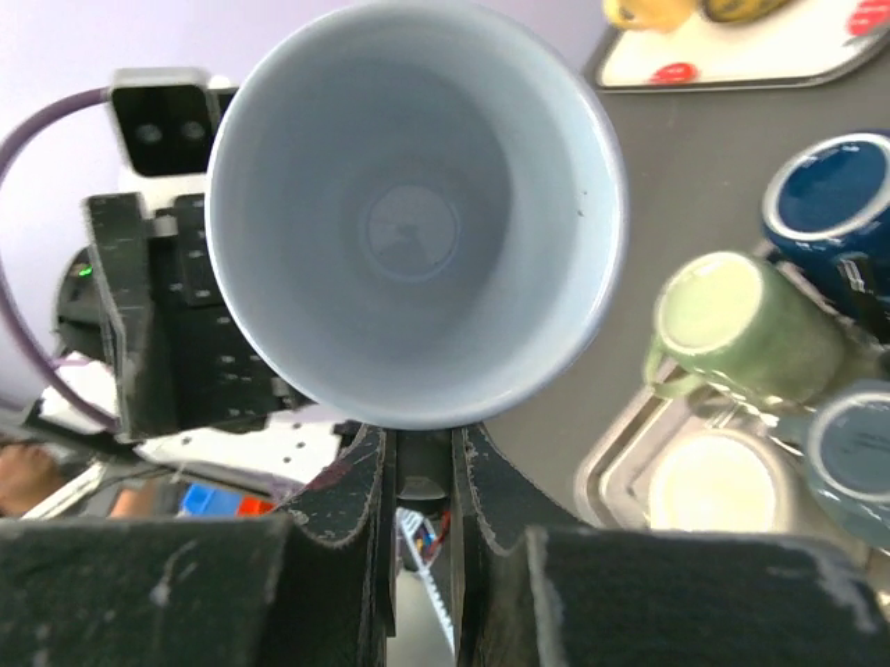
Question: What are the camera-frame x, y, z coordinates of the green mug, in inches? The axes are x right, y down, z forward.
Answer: 6.9, -0.3, 12.7

